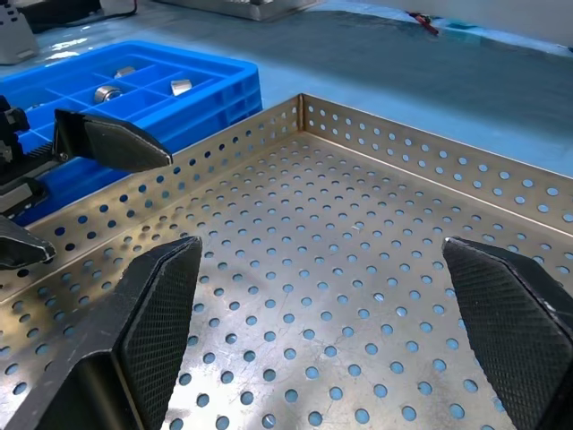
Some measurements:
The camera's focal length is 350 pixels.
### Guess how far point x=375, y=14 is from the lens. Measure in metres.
0.667

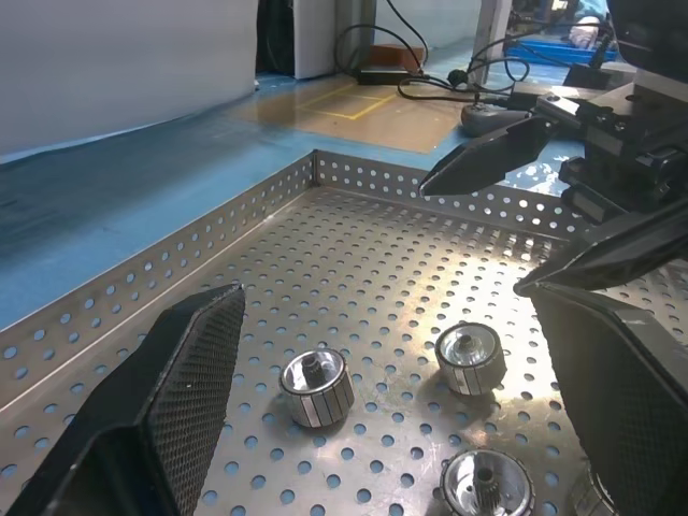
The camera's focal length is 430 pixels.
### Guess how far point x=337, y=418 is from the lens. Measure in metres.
0.204

